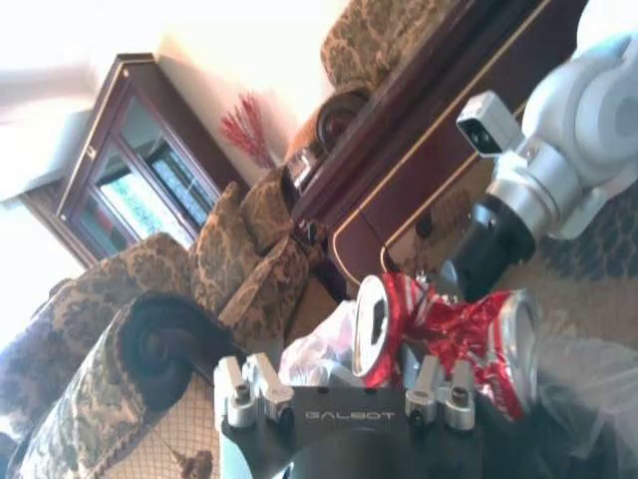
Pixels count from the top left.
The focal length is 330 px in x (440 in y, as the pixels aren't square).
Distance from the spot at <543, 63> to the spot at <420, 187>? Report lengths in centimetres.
Around 27.5 centimetres.
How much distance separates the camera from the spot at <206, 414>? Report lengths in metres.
Around 0.816 metres.
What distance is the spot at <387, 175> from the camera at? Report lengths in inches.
Around 28.5 inches.
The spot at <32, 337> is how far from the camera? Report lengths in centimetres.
Around 114.5 centimetres.
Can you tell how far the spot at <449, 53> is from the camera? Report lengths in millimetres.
Around 620 millimetres.
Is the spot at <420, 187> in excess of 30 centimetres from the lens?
Yes.
